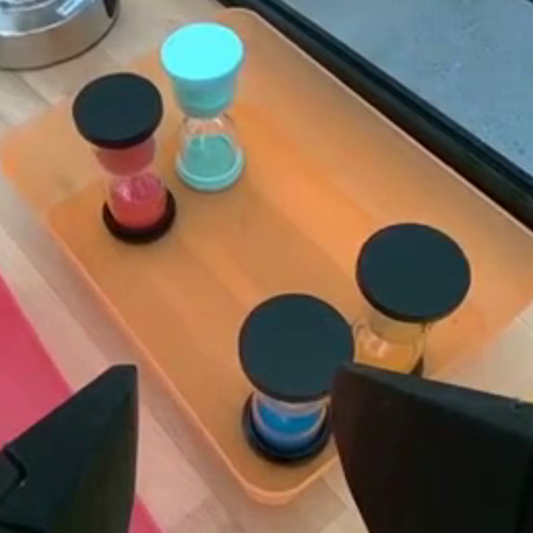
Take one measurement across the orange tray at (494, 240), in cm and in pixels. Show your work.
Real size ≈ 20.5 cm
Edges: (127, 333), (394, 125)
Size in the image = √((394 − 127)² + (333 − 125)²) = 338 px
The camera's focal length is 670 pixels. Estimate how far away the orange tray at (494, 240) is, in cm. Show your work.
Depth = focal length × real size ÷ size in the image = 670 × 20.5 ÷ 338 = 40.6 cm
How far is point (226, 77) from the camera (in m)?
0.358
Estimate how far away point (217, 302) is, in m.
0.397
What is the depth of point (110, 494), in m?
0.083
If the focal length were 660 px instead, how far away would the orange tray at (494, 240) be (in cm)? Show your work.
Depth = focal length × real size ÷ size in the image = 660 × 20.5 ÷ 338 = 40.0 cm
